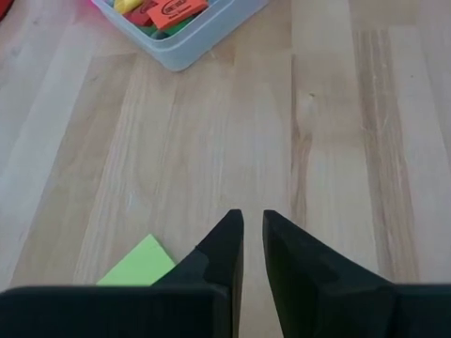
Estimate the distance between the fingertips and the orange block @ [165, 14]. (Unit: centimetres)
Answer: 22.0
